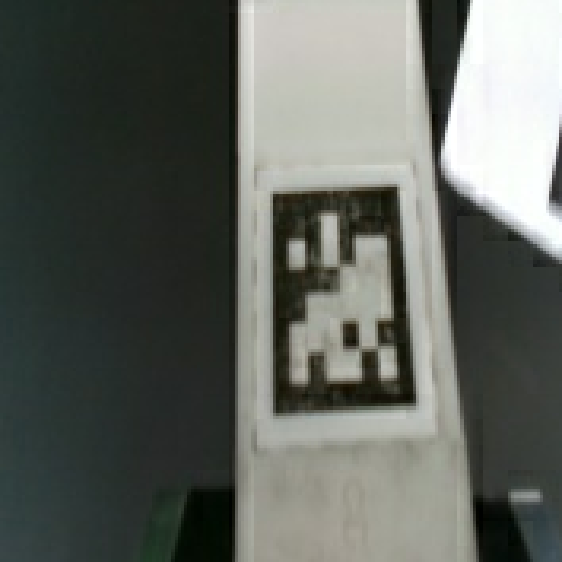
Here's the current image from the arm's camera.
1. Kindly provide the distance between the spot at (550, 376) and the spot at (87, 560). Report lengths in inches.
8.2 inches
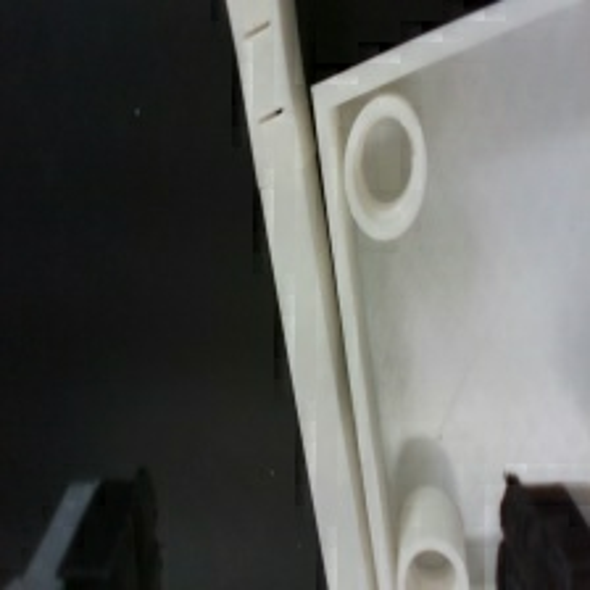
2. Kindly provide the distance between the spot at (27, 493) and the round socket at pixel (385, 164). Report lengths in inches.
10.8 inches
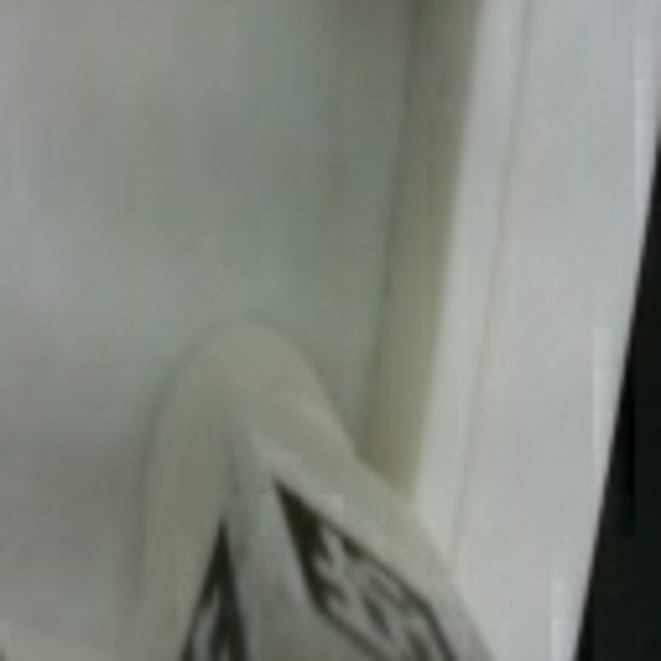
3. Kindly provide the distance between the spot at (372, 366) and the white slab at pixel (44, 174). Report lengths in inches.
2.2 inches
